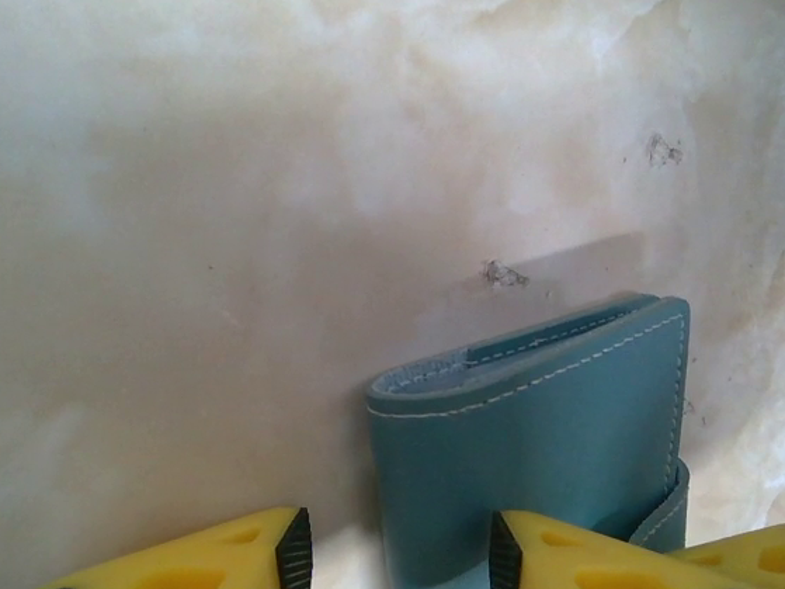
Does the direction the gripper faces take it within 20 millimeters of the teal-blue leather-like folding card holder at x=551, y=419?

No

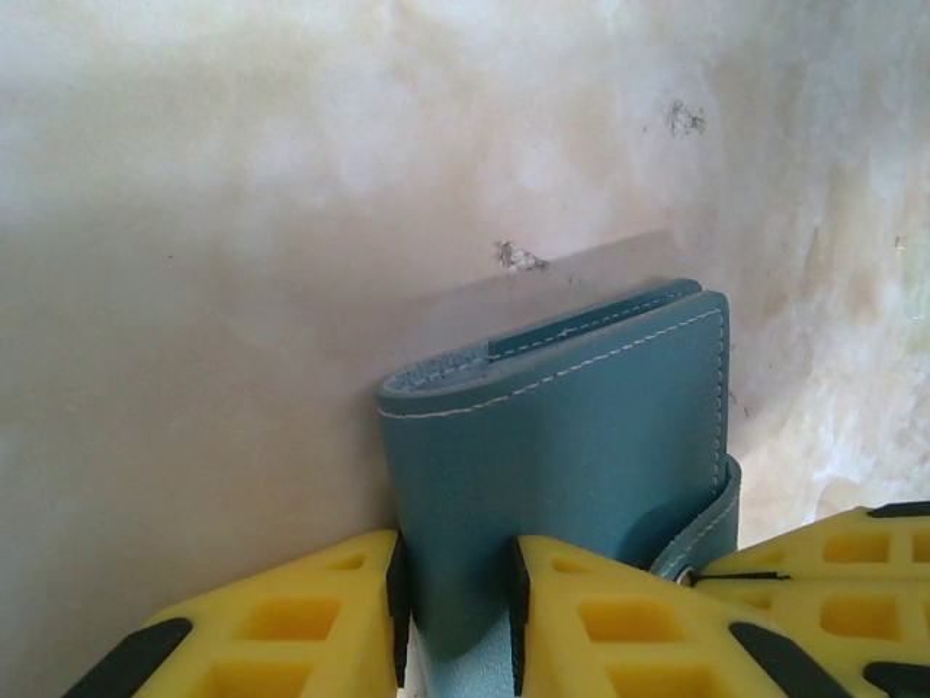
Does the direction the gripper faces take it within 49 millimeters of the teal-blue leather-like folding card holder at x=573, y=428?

Yes

